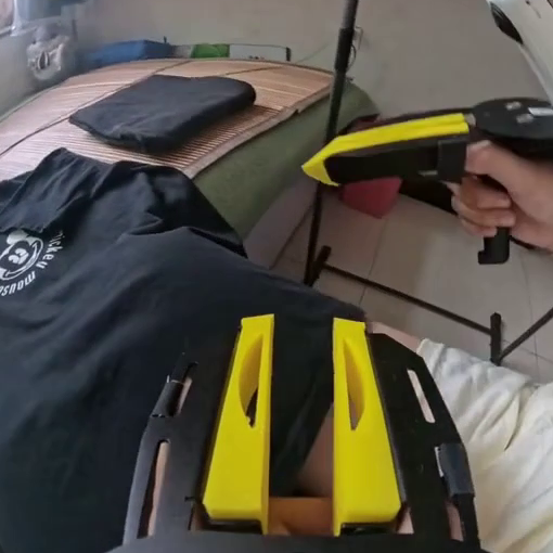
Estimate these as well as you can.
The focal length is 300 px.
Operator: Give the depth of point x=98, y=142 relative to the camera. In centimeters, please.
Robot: About 62.7cm
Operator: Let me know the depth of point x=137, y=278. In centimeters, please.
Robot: About 26.7cm
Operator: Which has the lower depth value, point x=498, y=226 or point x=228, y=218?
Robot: Point x=498, y=226
